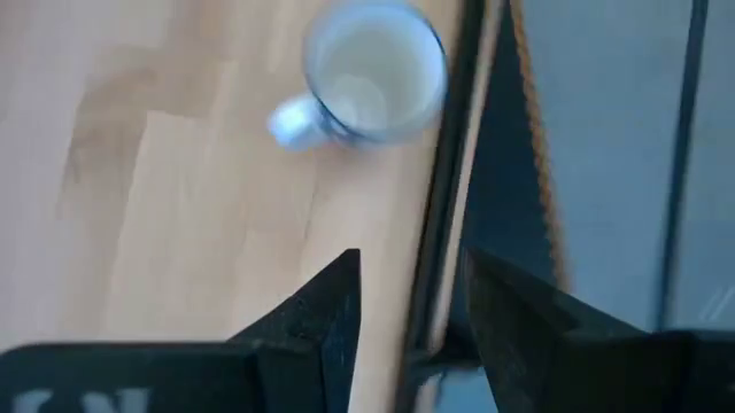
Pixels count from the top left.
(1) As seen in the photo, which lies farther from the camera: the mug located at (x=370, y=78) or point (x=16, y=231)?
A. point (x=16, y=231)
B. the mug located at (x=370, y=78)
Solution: A
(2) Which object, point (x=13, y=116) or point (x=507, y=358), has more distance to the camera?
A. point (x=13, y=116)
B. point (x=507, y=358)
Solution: A
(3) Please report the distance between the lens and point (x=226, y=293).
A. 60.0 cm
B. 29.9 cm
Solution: B
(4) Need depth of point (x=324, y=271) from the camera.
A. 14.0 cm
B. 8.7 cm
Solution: B
